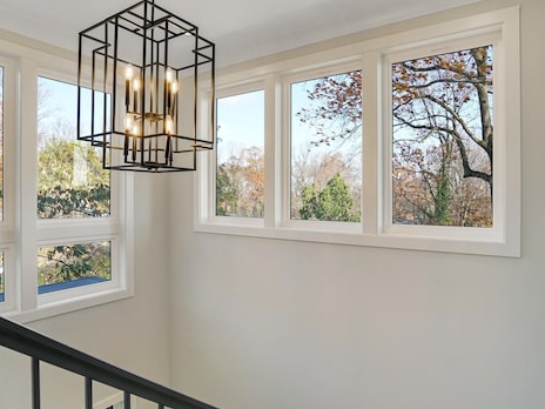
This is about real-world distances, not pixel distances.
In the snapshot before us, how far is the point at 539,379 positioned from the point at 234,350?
209cm

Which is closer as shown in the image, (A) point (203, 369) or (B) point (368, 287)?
(B) point (368, 287)

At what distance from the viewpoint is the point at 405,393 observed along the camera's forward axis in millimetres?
2234

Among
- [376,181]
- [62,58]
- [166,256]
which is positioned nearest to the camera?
[376,181]

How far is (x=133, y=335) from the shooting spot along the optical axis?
10.6ft

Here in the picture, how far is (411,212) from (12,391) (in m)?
2.83

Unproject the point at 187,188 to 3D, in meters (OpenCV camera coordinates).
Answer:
(-0.76, -0.14, 3.36)

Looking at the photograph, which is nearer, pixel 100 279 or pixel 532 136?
pixel 532 136

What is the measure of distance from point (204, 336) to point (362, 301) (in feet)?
5.08

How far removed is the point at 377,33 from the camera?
230 centimetres

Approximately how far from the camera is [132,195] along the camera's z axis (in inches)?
126

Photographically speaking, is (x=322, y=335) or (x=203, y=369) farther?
(x=203, y=369)

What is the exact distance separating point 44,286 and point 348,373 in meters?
2.26

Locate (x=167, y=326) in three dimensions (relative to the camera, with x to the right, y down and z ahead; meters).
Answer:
(-0.98, 1.14, 3.48)

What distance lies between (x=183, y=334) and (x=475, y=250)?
8.40 ft

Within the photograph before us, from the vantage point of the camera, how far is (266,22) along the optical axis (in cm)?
253

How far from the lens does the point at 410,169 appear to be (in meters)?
2.30

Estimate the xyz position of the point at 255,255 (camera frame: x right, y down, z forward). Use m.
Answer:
(-0.13, 0.40, 2.90)

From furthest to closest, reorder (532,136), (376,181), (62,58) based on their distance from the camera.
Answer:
1. (62,58)
2. (376,181)
3. (532,136)

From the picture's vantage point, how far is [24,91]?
101 inches

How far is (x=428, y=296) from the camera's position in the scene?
215 centimetres

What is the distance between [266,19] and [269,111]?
2.05 ft

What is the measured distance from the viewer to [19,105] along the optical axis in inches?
100
